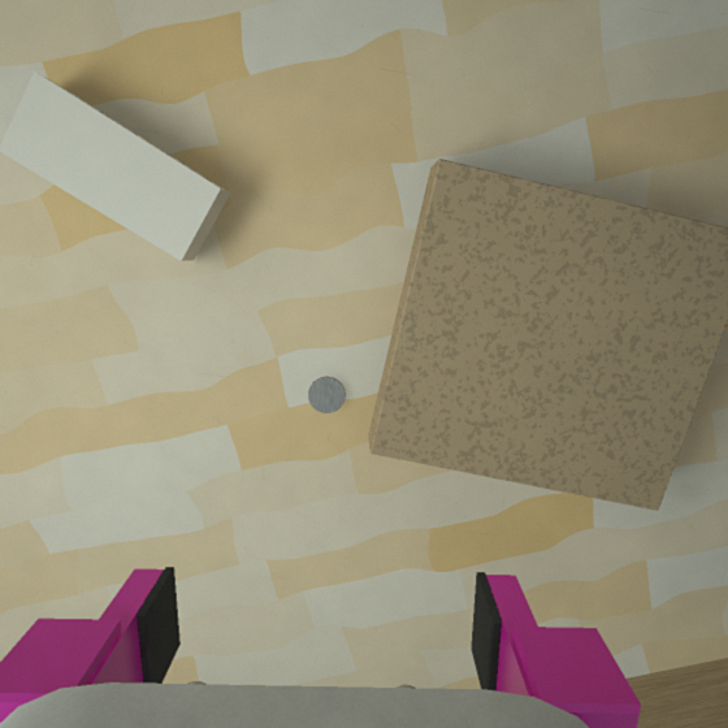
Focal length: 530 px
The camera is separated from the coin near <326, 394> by 0.357 metres.
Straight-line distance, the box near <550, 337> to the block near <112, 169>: 0.275 metres.
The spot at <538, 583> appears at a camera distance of 0.394 metres.
